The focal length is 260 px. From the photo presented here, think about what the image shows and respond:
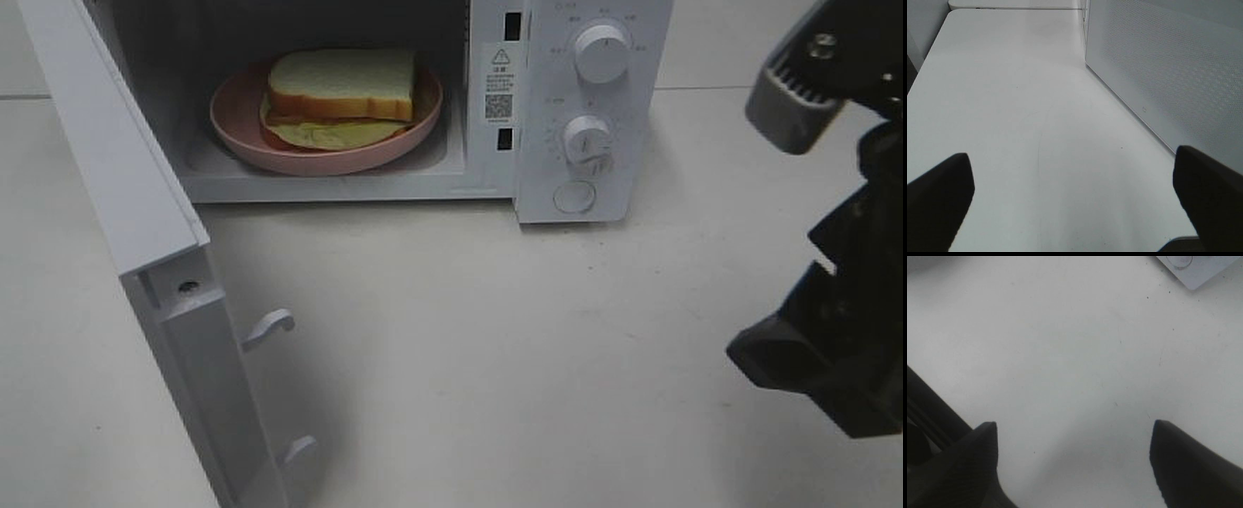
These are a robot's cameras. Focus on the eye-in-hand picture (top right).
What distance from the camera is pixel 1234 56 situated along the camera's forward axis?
27.6cm

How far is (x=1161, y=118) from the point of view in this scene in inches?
16.42

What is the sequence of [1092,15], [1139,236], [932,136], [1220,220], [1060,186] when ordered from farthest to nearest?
[1092,15] → [932,136] → [1060,186] → [1139,236] → [1220,220]

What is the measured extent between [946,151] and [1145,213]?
32.1 centimetres

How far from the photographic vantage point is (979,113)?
478mm

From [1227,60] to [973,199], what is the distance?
369mm

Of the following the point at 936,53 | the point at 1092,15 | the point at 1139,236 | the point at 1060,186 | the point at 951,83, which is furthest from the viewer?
the point at 936,53

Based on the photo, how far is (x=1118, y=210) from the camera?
1.201 feet

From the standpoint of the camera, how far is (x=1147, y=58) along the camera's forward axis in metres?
0.392

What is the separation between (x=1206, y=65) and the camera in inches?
12.20

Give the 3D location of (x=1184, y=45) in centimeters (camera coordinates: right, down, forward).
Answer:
(13.8, -8.6, 32.7)

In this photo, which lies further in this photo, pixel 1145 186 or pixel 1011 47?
pixel 1011 47

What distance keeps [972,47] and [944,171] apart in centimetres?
57.2

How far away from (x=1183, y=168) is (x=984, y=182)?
339 millimetres

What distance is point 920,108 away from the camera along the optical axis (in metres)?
0.483

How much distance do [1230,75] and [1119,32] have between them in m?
0.195

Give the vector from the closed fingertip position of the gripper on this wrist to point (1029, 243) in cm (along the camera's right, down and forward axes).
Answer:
(-5.7, 13.4, 21.5)

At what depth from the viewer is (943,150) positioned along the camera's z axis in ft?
1.392

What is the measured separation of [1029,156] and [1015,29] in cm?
38.0

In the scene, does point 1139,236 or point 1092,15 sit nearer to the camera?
point 1139,236

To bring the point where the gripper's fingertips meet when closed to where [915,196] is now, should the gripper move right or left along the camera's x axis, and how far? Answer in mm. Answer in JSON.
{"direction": "left", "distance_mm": 50}

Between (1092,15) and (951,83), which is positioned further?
(951,83)

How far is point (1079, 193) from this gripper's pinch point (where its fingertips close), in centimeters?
27.2

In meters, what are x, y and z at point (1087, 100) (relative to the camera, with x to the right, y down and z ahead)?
(0.026, -0.028, 0.505)

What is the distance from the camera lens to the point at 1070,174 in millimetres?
401

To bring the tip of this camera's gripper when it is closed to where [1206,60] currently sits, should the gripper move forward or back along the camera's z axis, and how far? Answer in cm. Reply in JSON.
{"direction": "forward", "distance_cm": 18.7}

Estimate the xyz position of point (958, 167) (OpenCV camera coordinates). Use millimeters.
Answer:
(-47, 22, 107)
